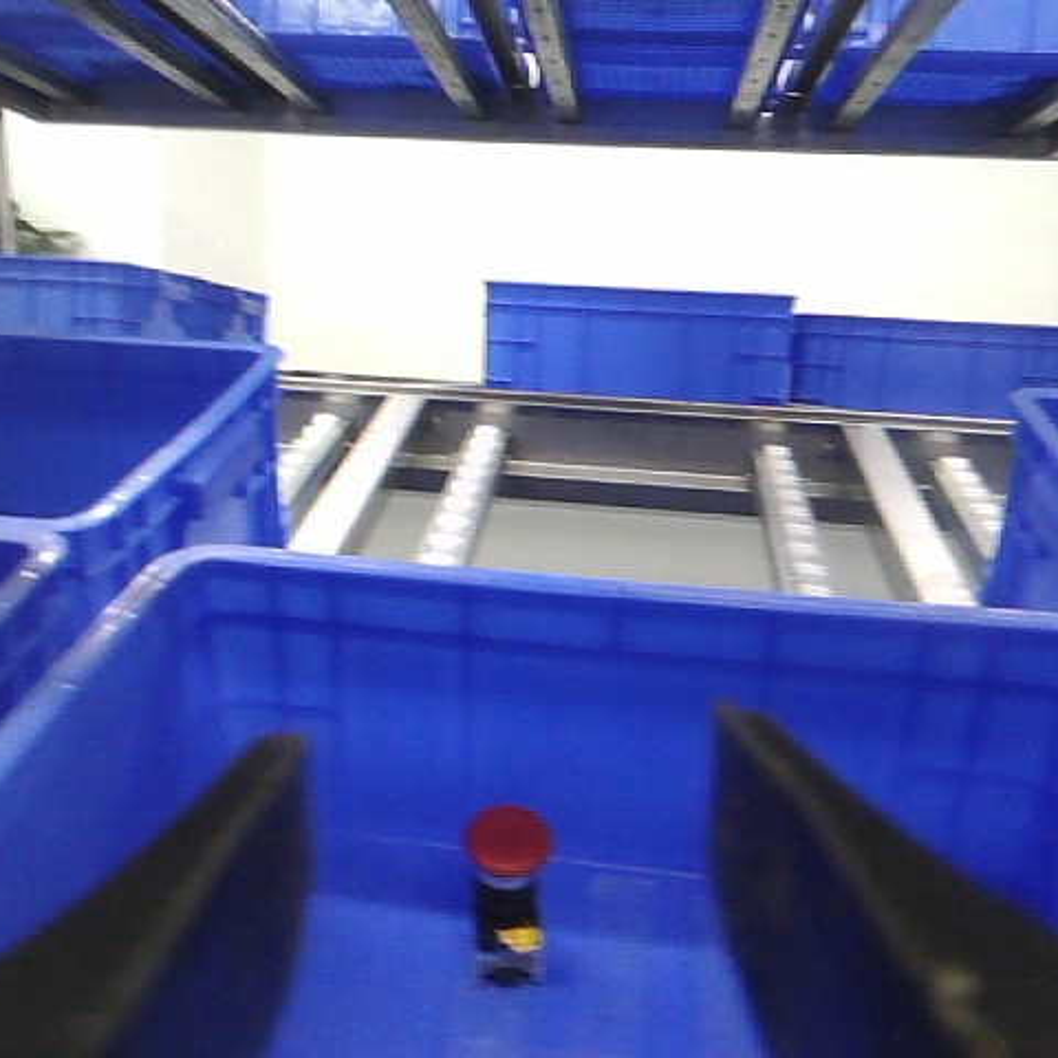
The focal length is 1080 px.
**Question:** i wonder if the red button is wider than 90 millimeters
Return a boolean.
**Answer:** False

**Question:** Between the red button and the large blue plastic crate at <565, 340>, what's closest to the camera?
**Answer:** The red button

